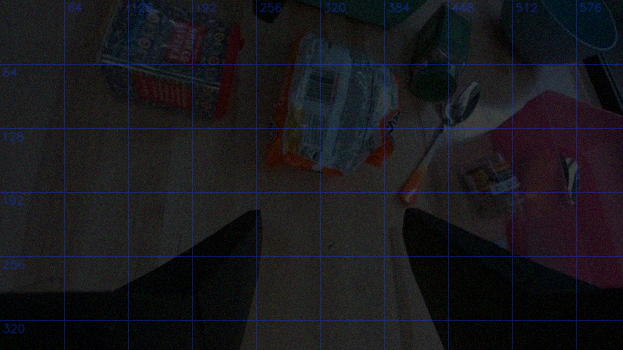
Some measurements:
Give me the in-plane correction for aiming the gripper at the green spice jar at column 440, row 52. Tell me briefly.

Roughly 11.9 cm to the right and 5.7 cm up.

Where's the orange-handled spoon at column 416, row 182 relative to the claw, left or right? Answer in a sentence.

For the orange-handled spoon at column 416, row 182, it's right.

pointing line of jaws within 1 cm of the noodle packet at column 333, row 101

No.

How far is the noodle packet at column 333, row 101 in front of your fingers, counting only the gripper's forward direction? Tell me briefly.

Around 16.2 cm forward.

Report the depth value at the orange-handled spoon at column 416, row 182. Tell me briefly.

Estimated at 29.6 cm.

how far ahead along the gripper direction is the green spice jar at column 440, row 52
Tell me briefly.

The green spice jar at column 440, row 52: 24.1 cm.

